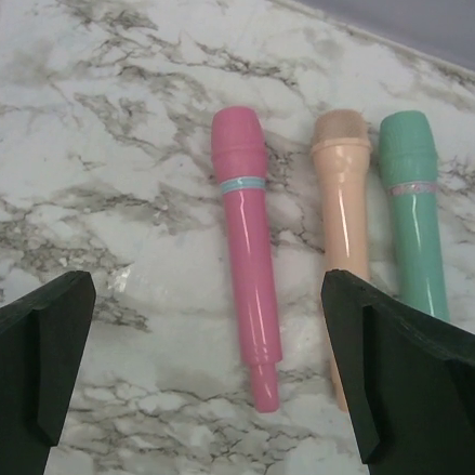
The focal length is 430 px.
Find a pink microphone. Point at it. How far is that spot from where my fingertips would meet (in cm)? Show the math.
Where the fingertips would meet: pixel (207, 281), depth ~ 14.9 cm
Pink microphone: pixel (246, 245), depth ~ 32.3 cm
Ahead = object depth - fingertip depth = 32.3 - 14.9 = 17.4 cm
Right of the fingertips ~ 2.2 cm
Down from the fingertips ~ -0.5 cm
Distance = sqrt(ahead**2 + right**2 + down**2) = sqrt(17.4**2 + 2.2**2 + (-0.5)**2) = 17.5 cm
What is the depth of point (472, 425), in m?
0.062
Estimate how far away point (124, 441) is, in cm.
32.2
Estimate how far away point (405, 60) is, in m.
0.399
